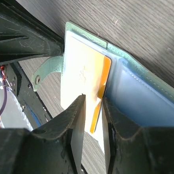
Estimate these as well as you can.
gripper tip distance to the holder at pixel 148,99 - 4.9cm
